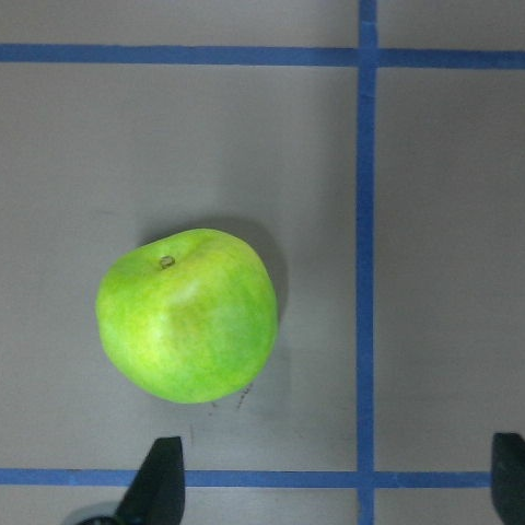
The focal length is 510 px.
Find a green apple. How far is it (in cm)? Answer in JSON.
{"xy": [186, 305], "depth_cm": 21.8}
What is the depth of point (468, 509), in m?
0.300
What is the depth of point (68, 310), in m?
0.285
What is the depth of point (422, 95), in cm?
27.6
